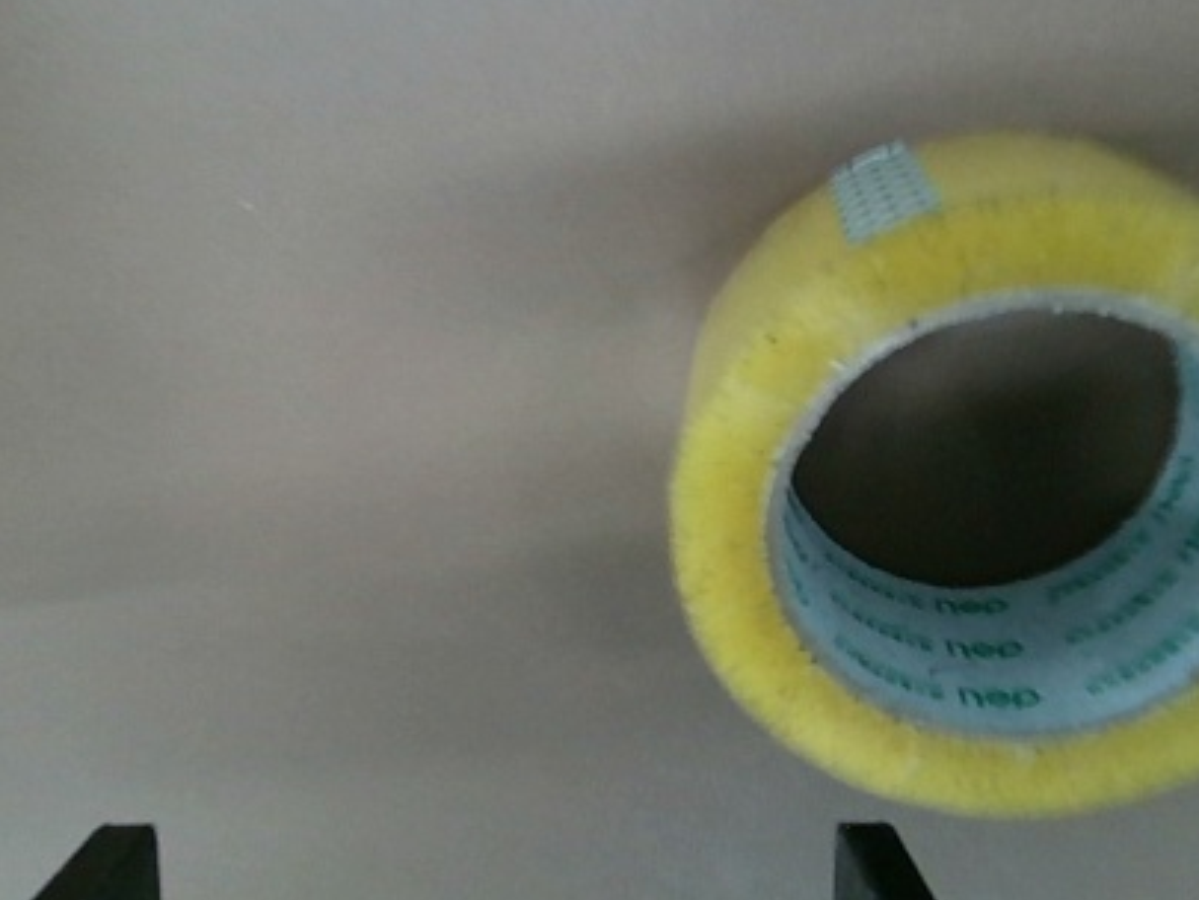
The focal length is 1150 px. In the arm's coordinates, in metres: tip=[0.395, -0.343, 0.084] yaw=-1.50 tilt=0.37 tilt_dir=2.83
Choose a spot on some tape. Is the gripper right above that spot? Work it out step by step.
Tape: at (1037, 259)
Going straight down, the gripper lands at: (581, 528)
Gap right in the picture ≈ 0.072 m
Gap up in the picture ≈ 0.077 m
Picture right, in the arm's axes = (cos(yaw), sin(yaw)) = (cos(-1.50), sin(-1.50)) = (0.071, -0.997)
Picture up, in the arm's axes = (-sin(yaw), cos(yaw)) = (0.997, 0.071)
Move = gap right · picture right + gap up · picture up = 0.072 · (0.071, -0.997) + 0.077 · (0.997, 0.071) = (0.082, -0.066) m
Goal = tip + move = (0.395, -0.343) + (0.082, -0.066) = (0.477, -0.409) m
Distance to move = √(0.082² + (-0.066)²) = 0.105 m
Lined up (within 0.02 m)? 0.105 ≥ 0.02, so no
